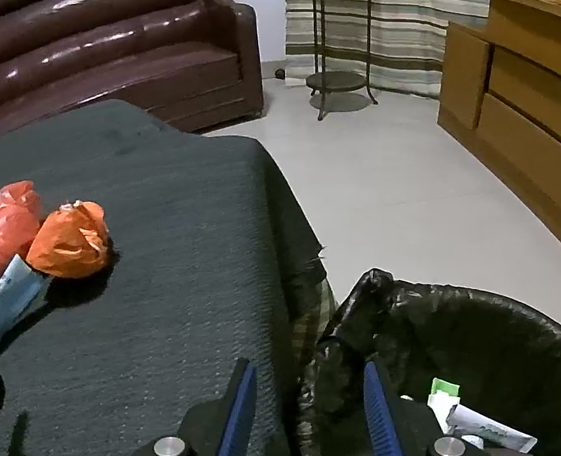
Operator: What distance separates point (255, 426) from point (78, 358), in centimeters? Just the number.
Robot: 8.7
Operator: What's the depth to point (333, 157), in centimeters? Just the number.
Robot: 145.7
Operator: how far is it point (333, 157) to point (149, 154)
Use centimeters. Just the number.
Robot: 119.7
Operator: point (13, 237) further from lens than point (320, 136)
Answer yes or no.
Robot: no
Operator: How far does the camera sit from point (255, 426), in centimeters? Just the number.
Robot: 13.3
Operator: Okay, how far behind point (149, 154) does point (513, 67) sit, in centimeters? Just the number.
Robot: 72.2
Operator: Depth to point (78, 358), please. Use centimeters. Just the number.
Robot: 15.9
